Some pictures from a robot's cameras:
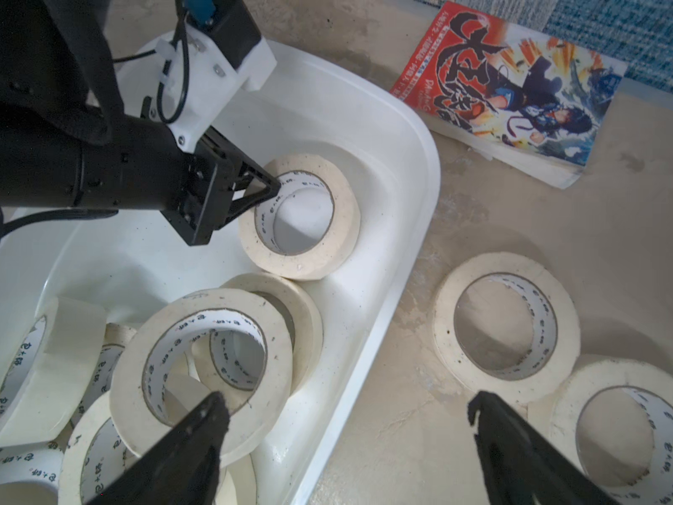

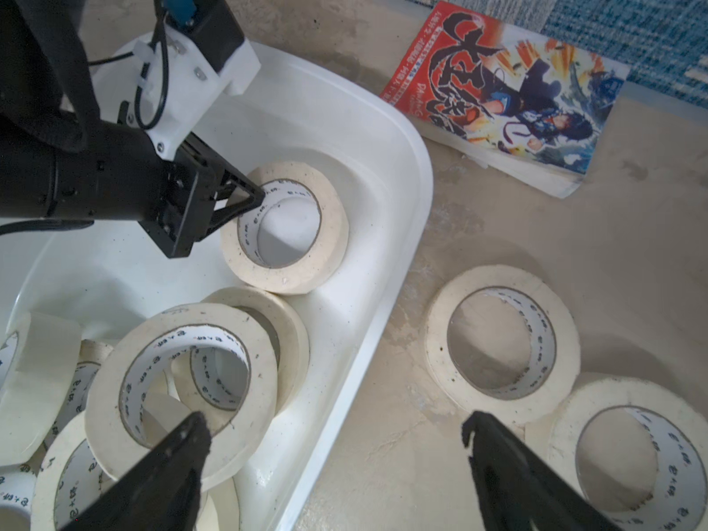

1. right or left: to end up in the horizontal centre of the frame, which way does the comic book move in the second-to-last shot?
left
